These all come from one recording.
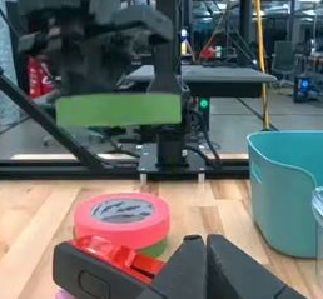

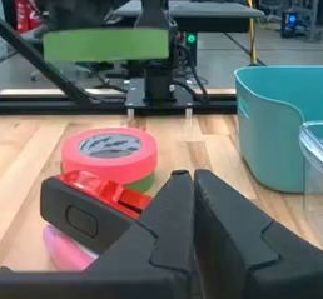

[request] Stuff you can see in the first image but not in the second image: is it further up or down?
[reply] Up.
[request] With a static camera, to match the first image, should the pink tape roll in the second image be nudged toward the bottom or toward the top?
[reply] Toward the bottom.
